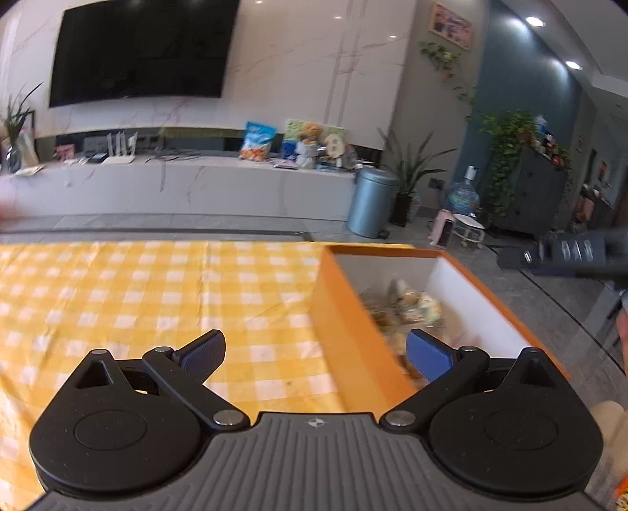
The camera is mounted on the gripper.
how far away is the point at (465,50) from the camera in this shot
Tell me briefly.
The point at (465,50) appears at a camera distance of 65.0 inches.
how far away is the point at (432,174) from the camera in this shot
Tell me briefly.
The point at (432,174) appears at a camera distance of 85.7 inches.
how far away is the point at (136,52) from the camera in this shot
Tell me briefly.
The point at (136,52) appears at a camera distance of 43.1 inches.
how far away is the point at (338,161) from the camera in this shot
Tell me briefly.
The point at (338,161) appears at a camera distance of 70.7 inches.
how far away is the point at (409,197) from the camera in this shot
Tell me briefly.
The point at (409,197) appears at a camera distance of 78.2 inches.
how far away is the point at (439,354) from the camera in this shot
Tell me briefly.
The point at (439,354) appears at a camera distance of 4.2 inches.
